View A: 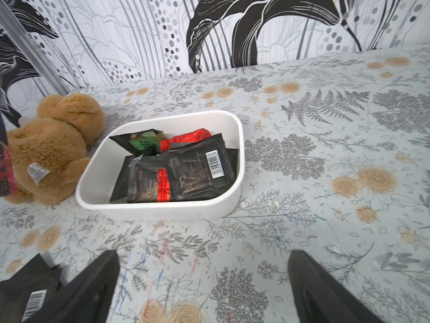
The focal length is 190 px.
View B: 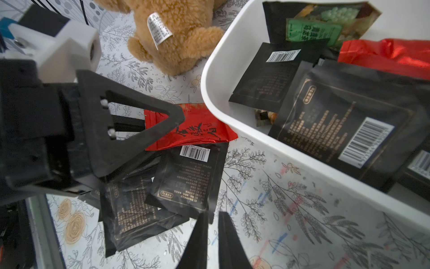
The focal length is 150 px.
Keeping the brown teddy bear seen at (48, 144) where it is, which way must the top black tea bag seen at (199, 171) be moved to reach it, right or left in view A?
left
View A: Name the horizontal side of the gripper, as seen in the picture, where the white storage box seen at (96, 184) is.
left
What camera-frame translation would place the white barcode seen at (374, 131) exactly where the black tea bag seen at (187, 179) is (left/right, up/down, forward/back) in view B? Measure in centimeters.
14.9 left, 5.1 down and 6.4 forward
